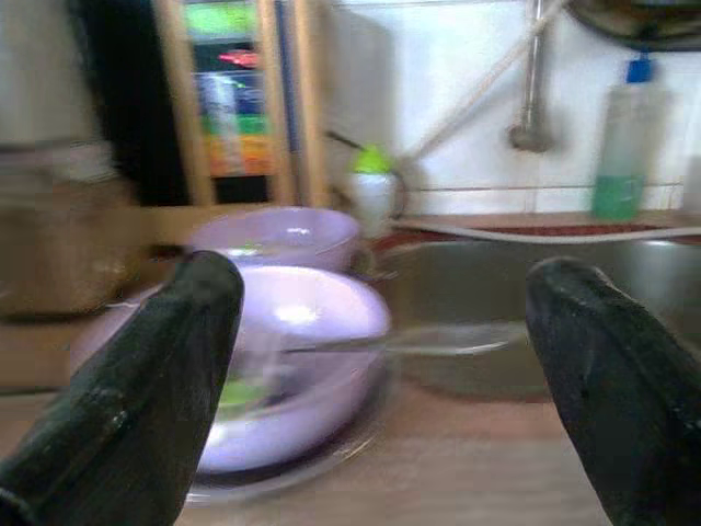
Operator: Looking at this photo, what's the depth of the spot at pixel (495, 396)? Answer in a sentence.
Robot: The depth of the spot at pixel (495, 396) is 270 millimetres.
Operator: please estimate depth for the spot at pixel (169, 351)
Answer in a sentence.
Robot: The range from the camera to the spot at pixel (169, 351) is 65 millimetres.
Operator: What's the extra depth of the spot at pixel (196, 156) beyond the spot at pixel (65, 134)? Answer in a sentence.
Robot: The extra depth of the spot at pixel (196, 156) over the spot at pixel (65, 134) is 96 millimetres.
Operator: Depth estimate for the spot at pixel (256, 321), please. Answer in a sentence.
Robot: The distance between the camera and the spot at pixel (256, 321) comes out to 287 millimetres.
Operator: Identify whichever of the spot at pixel (583, 246) and the spot at pixel (629, 333) lies farther from the camera. Answer in a sentence.
Robot: Of the spot at pixel (583, 246) and the spot at pixel (629, 333), the more remote from the camera is the spot at pixel (583, 246).
Operator: Estimate, in the real 3D scene, the distance from the spot at pixel (256, 321) to the spot at pixel (196, 156). Answer in a sentence.
Robot: The actual distance between the spot at pixel (256, 321) and the spot at pixel (196, 156) is close to 252 millimetres.
